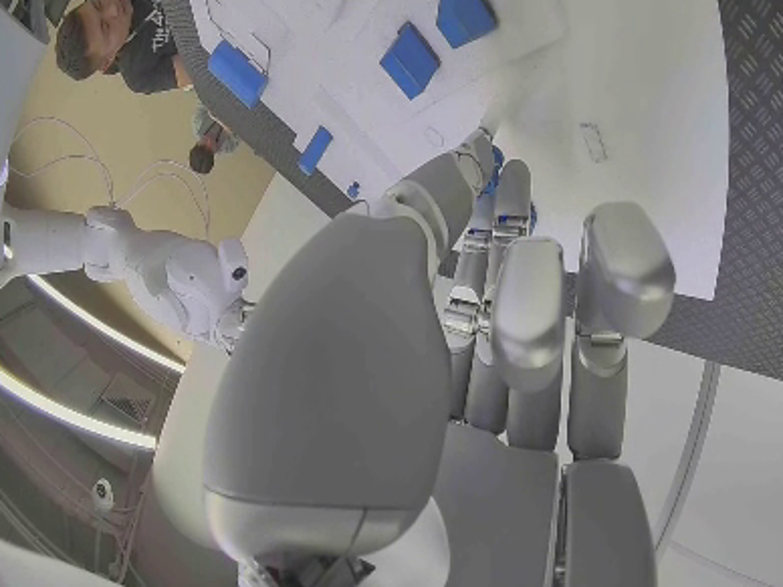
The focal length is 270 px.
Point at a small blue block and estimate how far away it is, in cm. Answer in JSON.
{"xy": [410, 63], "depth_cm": 10.6}
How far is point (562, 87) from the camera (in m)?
0.095
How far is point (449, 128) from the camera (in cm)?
16.0
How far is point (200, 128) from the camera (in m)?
1.737
